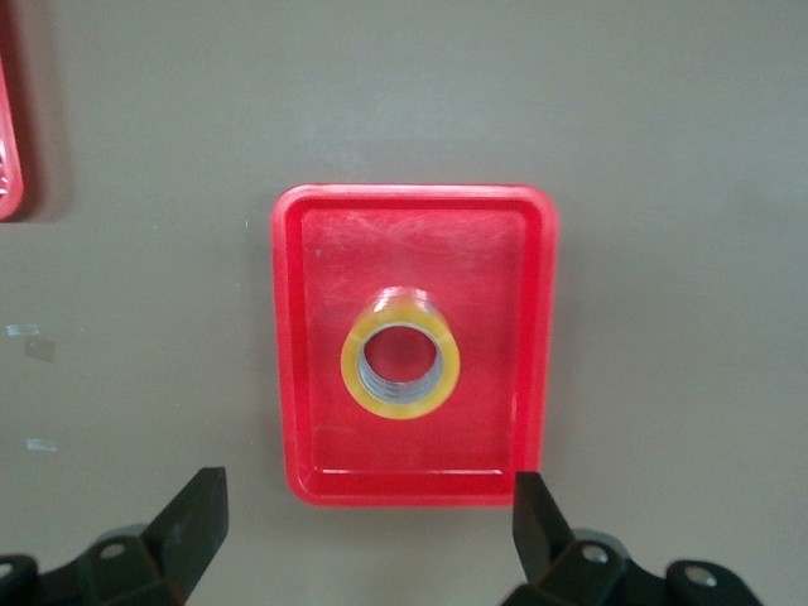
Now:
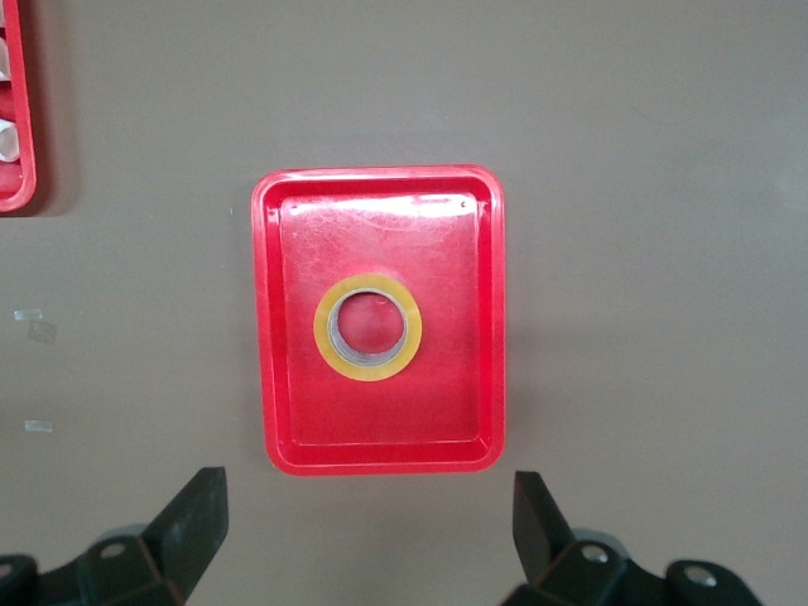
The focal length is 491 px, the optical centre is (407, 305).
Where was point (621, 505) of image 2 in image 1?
[652, 538]
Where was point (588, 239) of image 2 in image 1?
[646, 267]
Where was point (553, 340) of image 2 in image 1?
[597, 373]
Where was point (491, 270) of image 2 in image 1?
[538, 302]
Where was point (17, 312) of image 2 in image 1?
[10, 326]
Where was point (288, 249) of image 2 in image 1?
[311, 268]
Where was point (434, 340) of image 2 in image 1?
[469, 370]
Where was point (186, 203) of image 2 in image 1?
[195, 213]
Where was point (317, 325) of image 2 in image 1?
[345, 360]
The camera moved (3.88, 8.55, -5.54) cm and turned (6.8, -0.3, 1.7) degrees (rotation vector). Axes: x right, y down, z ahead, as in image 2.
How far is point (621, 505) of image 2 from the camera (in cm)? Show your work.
Match in image 1: (652, 538)
Lens distortion: small
Without the rotation = (652, 538) rotated by (-6.8, 0.3, -1.7) degrees = (680, 607)
Parallax in y = 607 - 505 = 102 px
Pixels from centre = 607 - 305 = 302 px
Depth = (focal length × move down - pixels from centre × move ahead) / parallax = (491 × 8.55 - 302 × (-5.54)) / 102 = (4198.05 - (-1673.08)) / 102 = 5871.13 / 102 = 57.6 cm
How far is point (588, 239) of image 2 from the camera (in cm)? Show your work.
Match in image 1: (646, 267)
Lens distortion: small
Without the rotation = (646, 267) rotated by (-6.8, 0.3, -1.7) degrees = (648, 318)
Parallax in y = 318 - 239 = 79 px
Pixels from centre = 318 - 305 = 13 px
Depth = (focal length × move down - pixels from centre × move ahead) / parallax = (491 × 8.55 - 13 × (-5.54)) / 79 = (4198.05 - (-72.02)) / 79 = 4270.07 / 79 = 54.1 cm
